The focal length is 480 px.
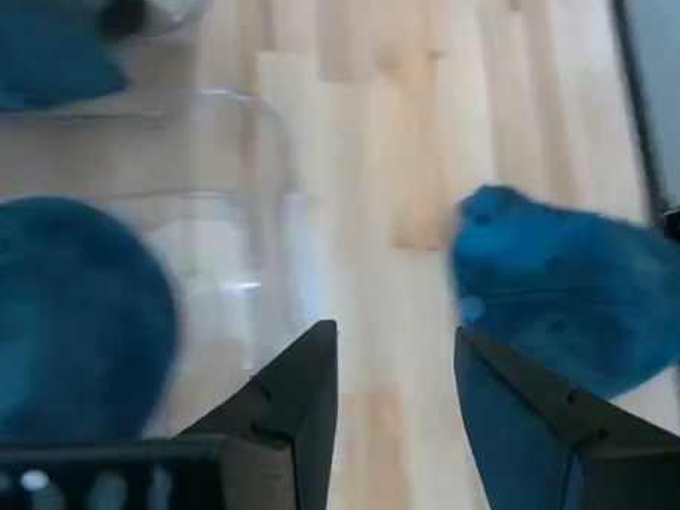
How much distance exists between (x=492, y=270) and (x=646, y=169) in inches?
7.78

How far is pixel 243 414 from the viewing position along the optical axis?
2.54 inches

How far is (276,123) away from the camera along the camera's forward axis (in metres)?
0.331

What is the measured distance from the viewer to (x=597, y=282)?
30.7 cm

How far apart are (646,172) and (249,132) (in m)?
0.332

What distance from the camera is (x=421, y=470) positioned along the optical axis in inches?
12.09

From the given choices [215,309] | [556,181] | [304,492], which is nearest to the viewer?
[304,492]

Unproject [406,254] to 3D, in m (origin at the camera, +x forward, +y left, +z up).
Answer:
(0.334, -0.047, 0.000)

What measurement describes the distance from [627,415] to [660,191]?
41.2 cm

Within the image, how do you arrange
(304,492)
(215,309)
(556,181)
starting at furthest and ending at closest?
1. (556,181)
2. (215,309)
3. (304,492)

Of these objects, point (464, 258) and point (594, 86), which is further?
point (594, 86)

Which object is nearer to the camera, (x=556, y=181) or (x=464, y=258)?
(x=464, y=258)

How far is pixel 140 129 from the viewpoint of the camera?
30.9 cm

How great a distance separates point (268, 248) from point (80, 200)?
115mm

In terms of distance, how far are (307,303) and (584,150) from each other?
263 millimetres

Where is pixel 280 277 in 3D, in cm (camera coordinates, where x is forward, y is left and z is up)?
(31.1, 3.8, -1.5)

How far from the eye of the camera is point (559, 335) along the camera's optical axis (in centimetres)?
29.9

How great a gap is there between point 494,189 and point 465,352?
221 mm

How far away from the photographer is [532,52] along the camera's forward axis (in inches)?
15.56

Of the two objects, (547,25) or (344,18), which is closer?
(344,18)

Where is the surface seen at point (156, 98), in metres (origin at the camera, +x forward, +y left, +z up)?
(0.315, 0.119, 0.101)

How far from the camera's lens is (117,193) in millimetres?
298

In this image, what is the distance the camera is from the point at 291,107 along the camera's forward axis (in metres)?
0.336
